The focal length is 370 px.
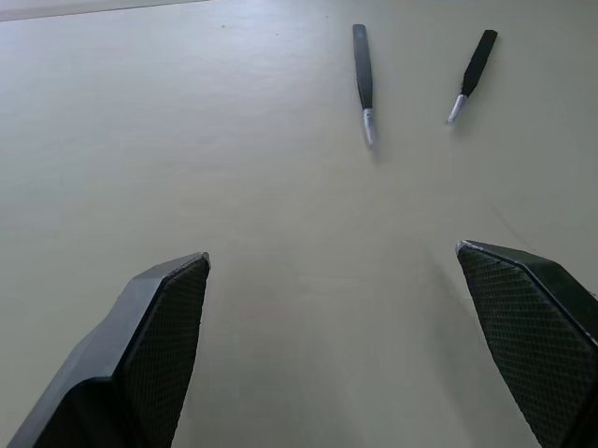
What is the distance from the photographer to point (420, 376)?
0.098 meters

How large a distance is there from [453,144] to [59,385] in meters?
0.148

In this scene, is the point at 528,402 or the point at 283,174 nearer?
the point at 528,402

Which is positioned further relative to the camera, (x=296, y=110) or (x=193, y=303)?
(x=296, y=110)

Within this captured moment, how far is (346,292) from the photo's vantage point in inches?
4.43

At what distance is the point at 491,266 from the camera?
3.29 inches

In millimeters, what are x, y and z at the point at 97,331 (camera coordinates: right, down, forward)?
(-34, 19, 63)

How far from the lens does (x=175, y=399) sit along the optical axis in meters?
0.073

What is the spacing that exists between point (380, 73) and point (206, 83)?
0.268 ft

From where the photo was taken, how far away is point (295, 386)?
97 mm

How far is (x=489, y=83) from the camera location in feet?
0.551

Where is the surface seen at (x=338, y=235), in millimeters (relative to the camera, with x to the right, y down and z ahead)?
(14, 4, 124)

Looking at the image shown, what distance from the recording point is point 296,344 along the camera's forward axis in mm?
103

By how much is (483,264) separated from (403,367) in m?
0.036

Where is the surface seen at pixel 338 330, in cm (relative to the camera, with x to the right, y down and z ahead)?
(1.2, 3.1, 10.6)

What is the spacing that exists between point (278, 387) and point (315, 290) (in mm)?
30

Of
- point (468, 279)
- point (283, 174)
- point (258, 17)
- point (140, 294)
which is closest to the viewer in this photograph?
point (140, 294)

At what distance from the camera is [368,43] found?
183 millimetres

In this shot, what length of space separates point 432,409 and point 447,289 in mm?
34

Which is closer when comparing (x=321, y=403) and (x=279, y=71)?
(x=321, y=403)

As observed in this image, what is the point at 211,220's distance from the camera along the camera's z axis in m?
0.127

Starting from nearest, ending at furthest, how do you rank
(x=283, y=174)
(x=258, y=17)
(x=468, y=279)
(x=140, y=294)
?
(x=140, y=294) → (x=468, y=279) → (x=283, y=174) → (x=258, y=17)

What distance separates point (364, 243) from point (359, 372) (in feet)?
0.135
